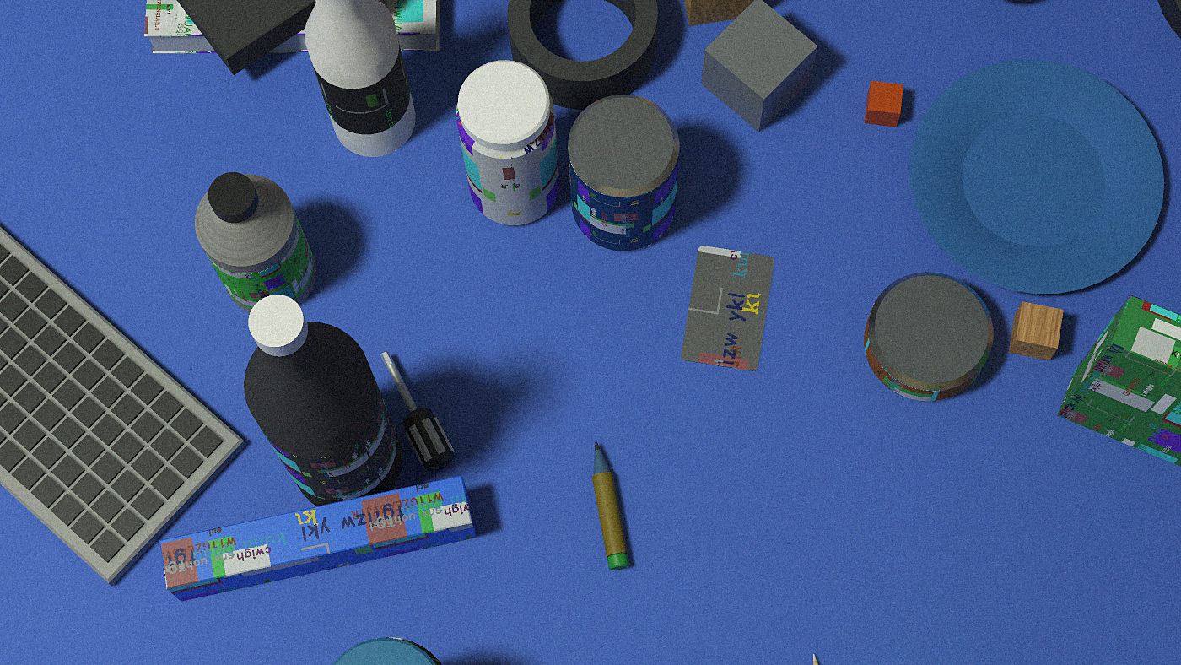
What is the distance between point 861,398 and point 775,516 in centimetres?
10.3

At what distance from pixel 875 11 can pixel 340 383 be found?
53.9 centimetres

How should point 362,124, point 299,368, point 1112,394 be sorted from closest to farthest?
point 299,368, point 1112,394, point 362,124

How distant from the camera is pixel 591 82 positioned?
4.651 ft

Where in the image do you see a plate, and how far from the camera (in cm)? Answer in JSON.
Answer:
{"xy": [1036, 176], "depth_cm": 143.5}

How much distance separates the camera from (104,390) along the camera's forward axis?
1.382 m

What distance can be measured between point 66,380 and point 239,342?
4.75 inches

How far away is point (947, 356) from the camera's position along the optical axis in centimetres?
136.2

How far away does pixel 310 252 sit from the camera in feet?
4.608

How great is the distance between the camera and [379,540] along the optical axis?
1.317 meters

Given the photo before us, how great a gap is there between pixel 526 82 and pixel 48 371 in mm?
390

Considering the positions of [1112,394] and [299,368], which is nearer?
[299,368]

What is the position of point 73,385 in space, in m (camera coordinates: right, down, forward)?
(-0.355, 0.036, 1.383)

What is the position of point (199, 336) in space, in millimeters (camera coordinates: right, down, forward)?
(-274, 3, 1411)

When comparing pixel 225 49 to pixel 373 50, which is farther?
pixel 225 49

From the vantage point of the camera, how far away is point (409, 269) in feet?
4.673

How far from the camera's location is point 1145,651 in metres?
1.333

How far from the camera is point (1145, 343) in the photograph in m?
1.230
